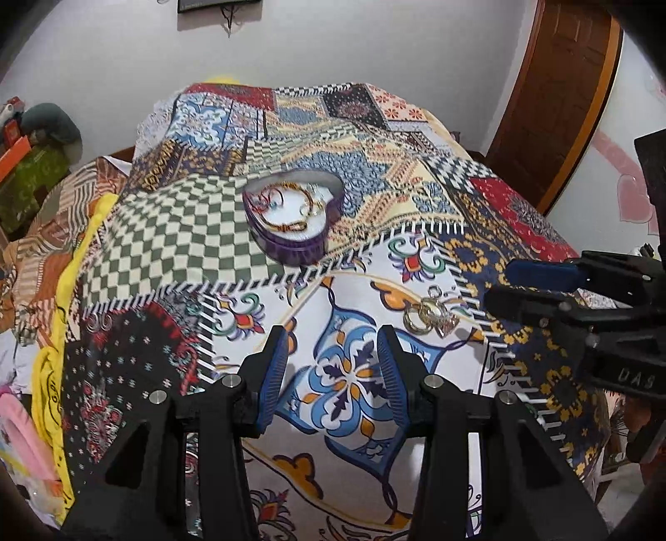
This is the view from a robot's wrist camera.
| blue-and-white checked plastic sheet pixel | not found |
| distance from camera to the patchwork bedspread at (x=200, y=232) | 23.1 centimeters |
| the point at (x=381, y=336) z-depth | 11.4 centimeters |
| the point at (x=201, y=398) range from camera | 6.9 centimeters |
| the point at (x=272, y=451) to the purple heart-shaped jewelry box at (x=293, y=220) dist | 18.7 centimeters |
